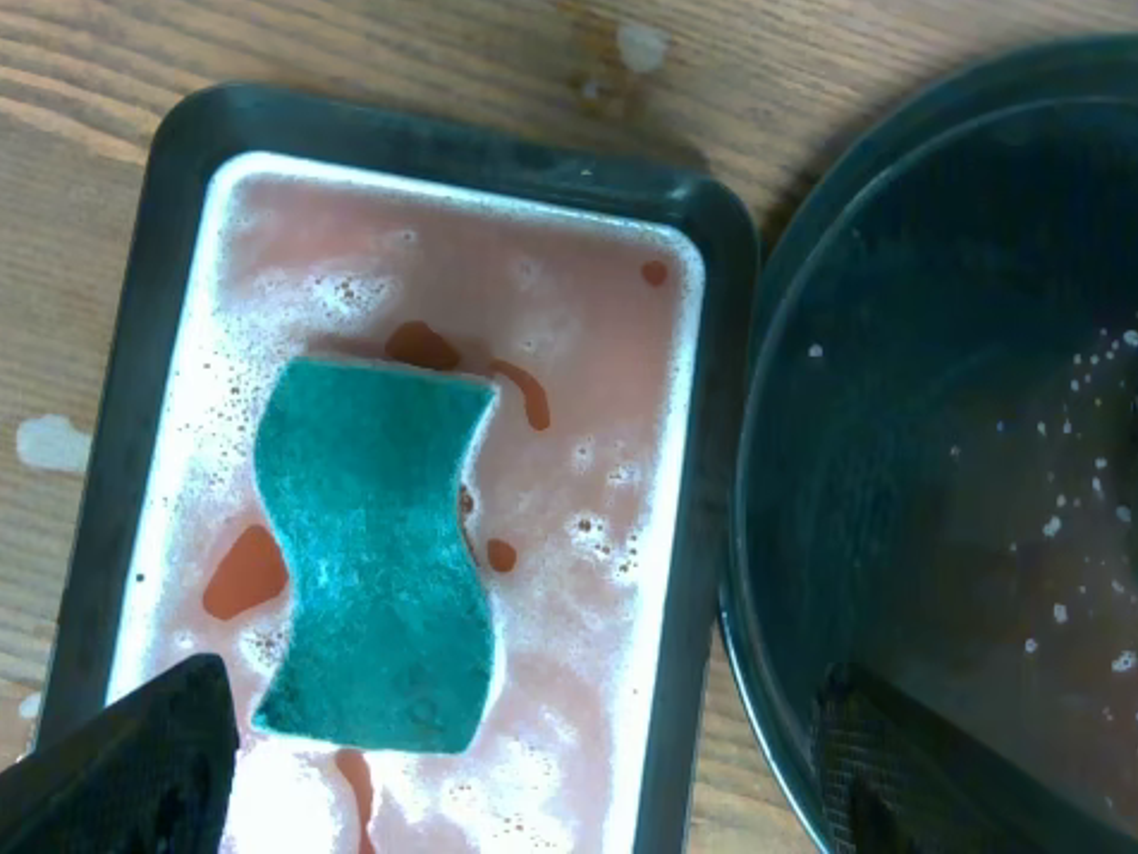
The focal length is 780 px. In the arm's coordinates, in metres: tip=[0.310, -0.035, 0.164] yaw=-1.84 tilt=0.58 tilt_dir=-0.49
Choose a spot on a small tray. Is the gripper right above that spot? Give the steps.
Small tray: at (166, 348)
Where the gripper would land: (455, 584)
Error right in the image ≈ -0.093 m
Error up in the image ≈ 0.073 m
Image right, in the arm's axes = (cos(yaw), sin(yaw)) = (cos(-1.84), sin(-1.84)) = (-0.266, -0.964)
Image up, in the arm's axes = (-sin(yaw), cos(yaw)) = (0.964, -0.266)
Move = error right * image right + error up * image up = -0.093 * (-0.266, -0.964) + 0.073 * (0.964, -0.266) = (0.095, 0.070) m
New position = tip + move = (0.310, -0.035) + (0.095, 0.070) = (0.405, 0.035) m
Distance to move = sqrt(0.095^2 + 0.070^2) = 0.118 m
Lined up (within 0.02 m)? 0.118 >= 0.02, so no
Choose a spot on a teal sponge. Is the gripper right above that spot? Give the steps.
Teal sponge: at (374, 556)
Where the gripper would land: (455, 584)
Error right in the image ≈ -0.024 m
Error up in the image ≈ 0.009 m
Image right, in the arm's axes = (cos(yaw), sin(yaw)) = (cos(-1.84), sin(-1.84)) = (-0.266, -0.964)
Image up, in the arm's axes = (-sin(yaw), cos(yaw)) = (0.964, -0.266)
Move = error right * image right + error up * image up = -0.024 * (-0.266, -0.964) + 0.009 * (0.964, -0.266) = (0.015, 0.021) m
New position = tip + move = (0.310, -0.035) + (0.015, 0.021) = (0.325, -0.014) m
Distance to move = sqrt(0.015^2 + 0.021^2) = 0.026 m
Lined up (within 0.02 m)? 0.026 >= 0.02, so no
